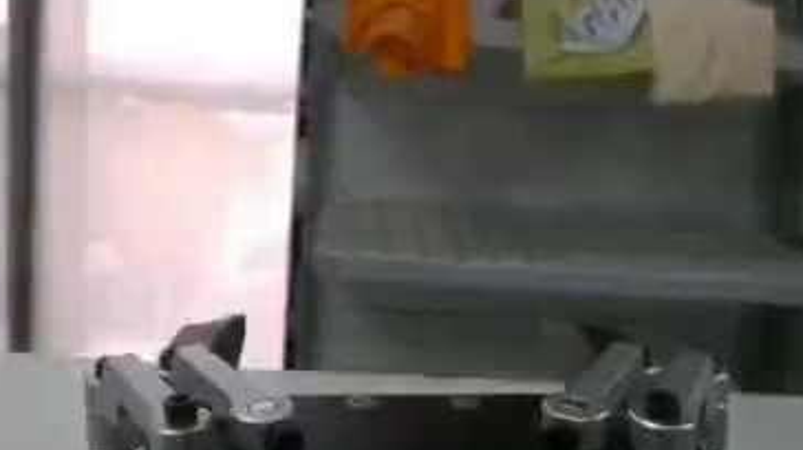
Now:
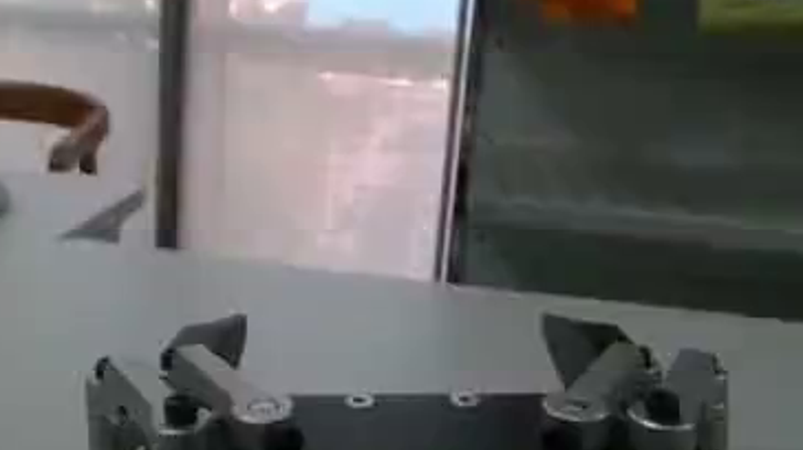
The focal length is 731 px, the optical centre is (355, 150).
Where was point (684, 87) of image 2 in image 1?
[530, 132]
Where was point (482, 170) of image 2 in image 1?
[331, 224]
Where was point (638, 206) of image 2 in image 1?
[479, 255]
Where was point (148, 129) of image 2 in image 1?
out of view
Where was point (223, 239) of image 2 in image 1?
[82, 300]
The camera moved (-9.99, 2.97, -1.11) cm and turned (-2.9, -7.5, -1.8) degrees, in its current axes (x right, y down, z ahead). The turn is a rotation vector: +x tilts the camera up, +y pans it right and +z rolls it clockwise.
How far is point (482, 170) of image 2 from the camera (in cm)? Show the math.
In image 1: (331, 224)
Lens distortion: small
Without the rotation = (331, 224) rotated by (2.9, 7.5, 1.8) degrees = (425, 188)
Shift in x = 425 - 482 = -57 px
Pixels from centre = 425 - 355 = 70 px
Depth = (focal length * move right - pixels from centre * move ahead) / shift = (731 * (-9.99) - 70 * (-1.11)) / (-57) = (-7302.69 - (-77.7)) / (-57) = -7224.99 / (-57) = 126.8 cm
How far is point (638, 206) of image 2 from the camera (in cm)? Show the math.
In image 1: (479, 255)
Lens distortion: small
Without the rotation = (479, 255) rotated by (2.9, 7.5, 1.8) degrees = (576, 226)
Shift in x = 576 - 638 = -62 px
Pixels from centre = 576 - 355 = 221 px
Depth = (focal length * move right - pixels from centre * move ahead) / shift = (731 * (-9.99) - 221 * (-1.11)) / (-62) = (-7302.69 - (-245.31)) / (-62) = -7057.38 / (-62) = 113.8 cm
